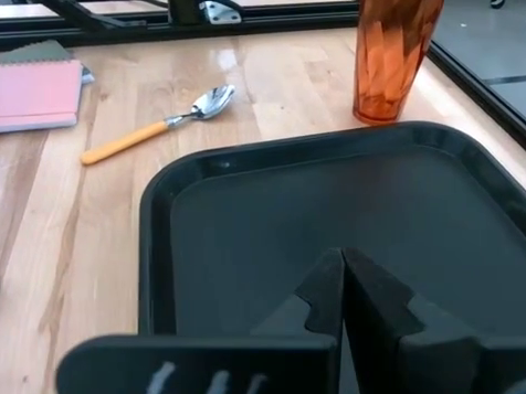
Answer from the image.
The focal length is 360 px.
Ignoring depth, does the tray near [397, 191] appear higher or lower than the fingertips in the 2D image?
higher

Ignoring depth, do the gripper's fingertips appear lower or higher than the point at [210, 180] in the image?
lower

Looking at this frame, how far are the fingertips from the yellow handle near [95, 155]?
35.1 cm

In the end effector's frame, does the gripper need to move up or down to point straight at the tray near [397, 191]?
down

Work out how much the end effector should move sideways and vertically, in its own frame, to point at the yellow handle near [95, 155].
left by 22.9 cm, down by 2.9 cm

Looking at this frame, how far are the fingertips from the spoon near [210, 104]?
37.0 cm

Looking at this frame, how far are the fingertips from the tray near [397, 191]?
27.0 cm

